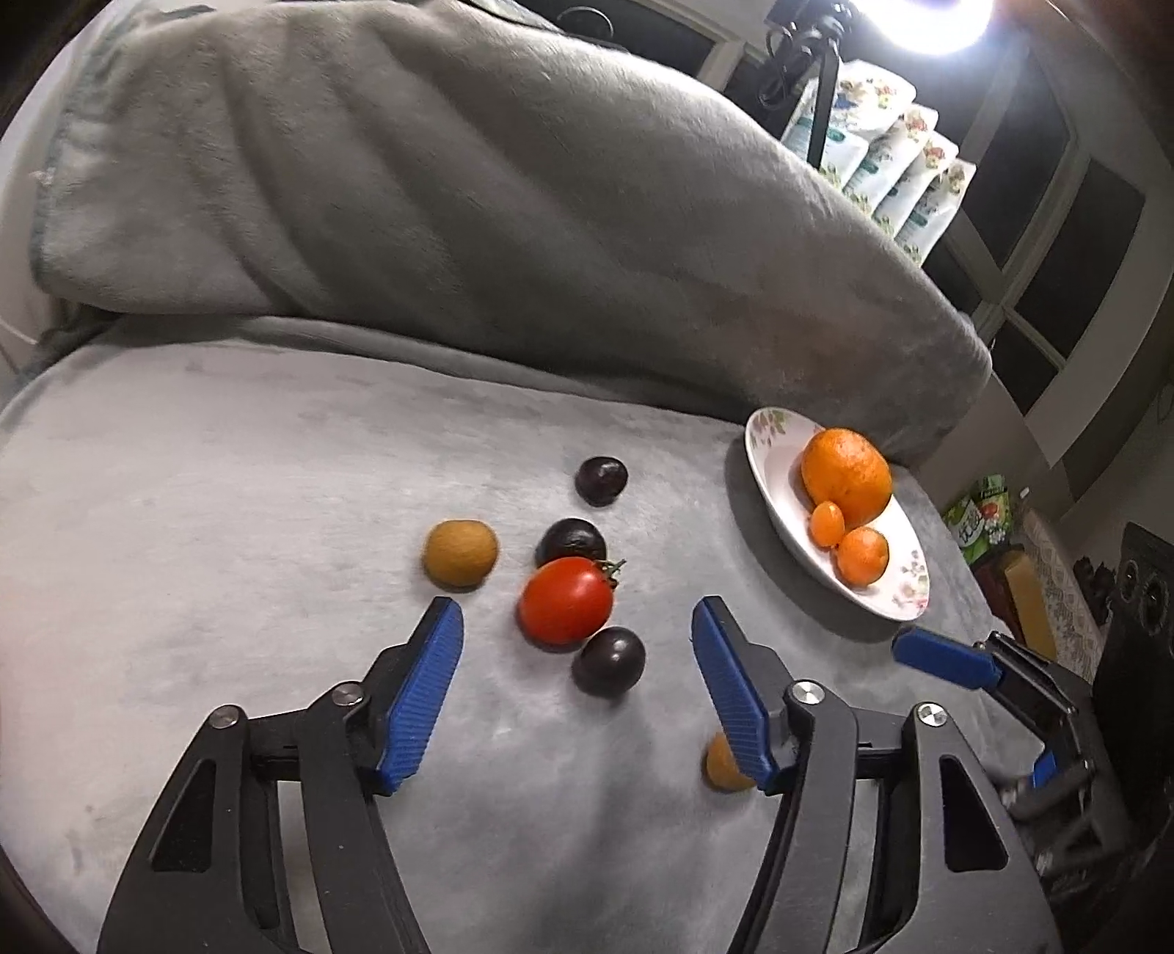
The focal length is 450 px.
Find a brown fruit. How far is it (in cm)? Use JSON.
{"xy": [461, 552], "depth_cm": 15.1}
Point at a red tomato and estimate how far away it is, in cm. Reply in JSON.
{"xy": [566, 600], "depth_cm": 14.9}
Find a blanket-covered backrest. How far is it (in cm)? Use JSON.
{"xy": [478, 191], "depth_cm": 17.0}
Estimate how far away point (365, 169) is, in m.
0.149
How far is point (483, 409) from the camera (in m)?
0.232
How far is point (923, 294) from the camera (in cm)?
27.1
